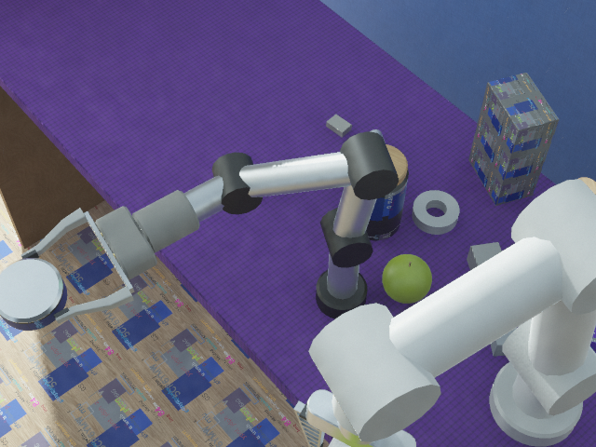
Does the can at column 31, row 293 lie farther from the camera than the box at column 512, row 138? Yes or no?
No.
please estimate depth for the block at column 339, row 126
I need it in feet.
5.0 ft.
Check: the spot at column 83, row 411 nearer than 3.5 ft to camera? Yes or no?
No.
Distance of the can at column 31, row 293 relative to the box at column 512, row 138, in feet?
2.3 ft.
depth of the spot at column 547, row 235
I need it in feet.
2.9 ft.
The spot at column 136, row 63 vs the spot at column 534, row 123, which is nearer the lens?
The spot at column 534, row 123.
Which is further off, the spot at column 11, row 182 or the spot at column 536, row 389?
The spot at column 11, row 182.
